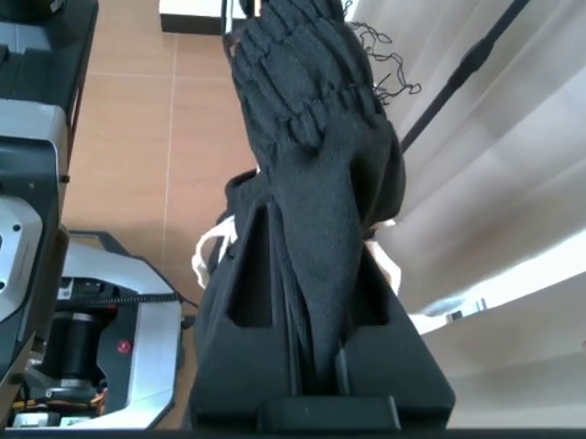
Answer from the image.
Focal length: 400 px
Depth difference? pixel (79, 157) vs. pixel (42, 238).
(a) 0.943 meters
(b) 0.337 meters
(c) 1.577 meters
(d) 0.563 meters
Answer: a
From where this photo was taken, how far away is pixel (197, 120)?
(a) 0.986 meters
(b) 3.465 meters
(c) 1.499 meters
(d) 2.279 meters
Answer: c
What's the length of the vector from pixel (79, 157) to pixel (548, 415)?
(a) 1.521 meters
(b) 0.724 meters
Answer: a
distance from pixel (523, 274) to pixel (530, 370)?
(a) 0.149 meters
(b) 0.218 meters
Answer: b
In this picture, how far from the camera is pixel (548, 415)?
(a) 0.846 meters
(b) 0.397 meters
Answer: a
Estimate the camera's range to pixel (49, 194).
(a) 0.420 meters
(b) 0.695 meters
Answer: a
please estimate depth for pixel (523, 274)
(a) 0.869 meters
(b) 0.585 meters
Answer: a
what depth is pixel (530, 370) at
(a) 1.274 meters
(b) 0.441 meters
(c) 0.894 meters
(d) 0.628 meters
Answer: c
